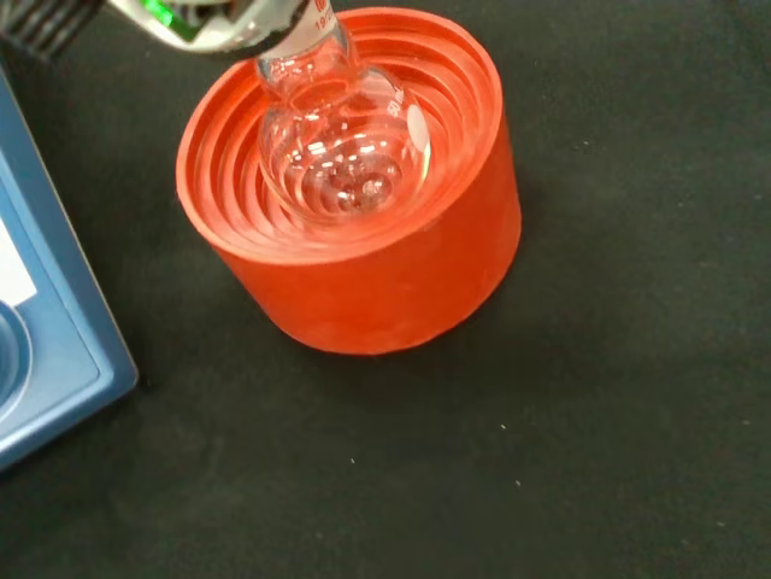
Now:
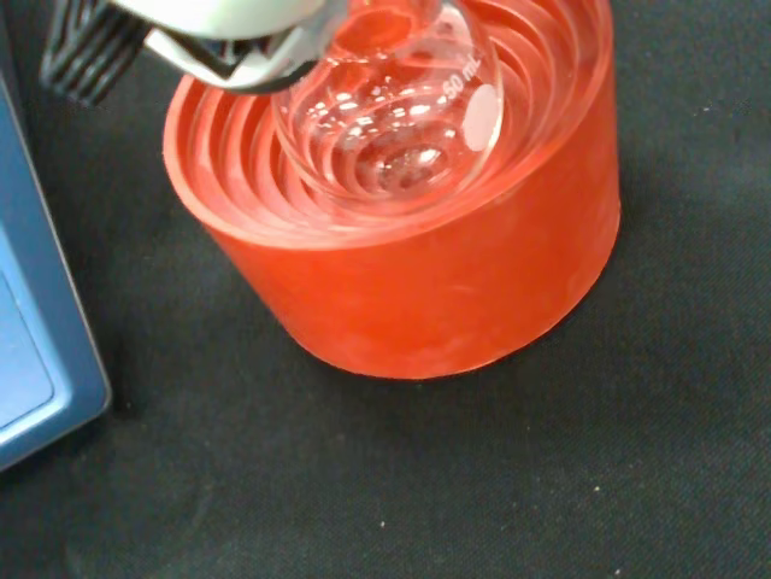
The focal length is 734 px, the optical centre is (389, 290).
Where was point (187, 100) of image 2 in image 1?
[191, 148]
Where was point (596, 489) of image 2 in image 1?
[503, 427]
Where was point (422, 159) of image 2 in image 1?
[371, 189]
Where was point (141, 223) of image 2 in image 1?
[145, 236]
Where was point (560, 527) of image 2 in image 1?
[478, 454]
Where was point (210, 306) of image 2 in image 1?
[208, 303]
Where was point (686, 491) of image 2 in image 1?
[564, 425]
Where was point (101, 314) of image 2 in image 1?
[118, 311]
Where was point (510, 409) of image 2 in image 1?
[442, 373]
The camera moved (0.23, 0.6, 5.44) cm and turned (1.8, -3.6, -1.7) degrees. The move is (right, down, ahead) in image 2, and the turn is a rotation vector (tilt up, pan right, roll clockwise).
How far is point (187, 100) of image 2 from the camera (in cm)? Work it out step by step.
Same point in image 1: (191, 148)
Lens distortion: small
With the camera's turn undone = (191, 148) rotated by (-1.8, 3.6, 1.7) degrees = (245, 169)
Disparity in y = 169 - 100 = 69 px
Pixels from centre = 169 - 290 = -121 px
Depth = (focal length * move down - pixels from centre * move ahead) / disparity = (734 * 0.6 - (-121) * 5.44) / 69 = (440.4 - (-658.24)) / 69 = 1098.64 / 69 = 15.9 cm
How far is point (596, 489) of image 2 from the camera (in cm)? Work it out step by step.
Same point in image 1: (503, 427)
Lens distortion: small
With the camera's turn undone = (503, 427) rotated by (-1.8, 3.6, 1.7) degrees = (547, 457)
Disparity in x = 547 - 596 = -49 px
Pixels from centre = 547 - 389 = 158 px
Depth = (focal length * move right - pixels from centre * move ahead) / disparity = (734 * 0.23 - 158 * 5.44) / (-49) = (168.82 - 859.52) / (-49) = -690.7 / (-49) = 14.1 cm
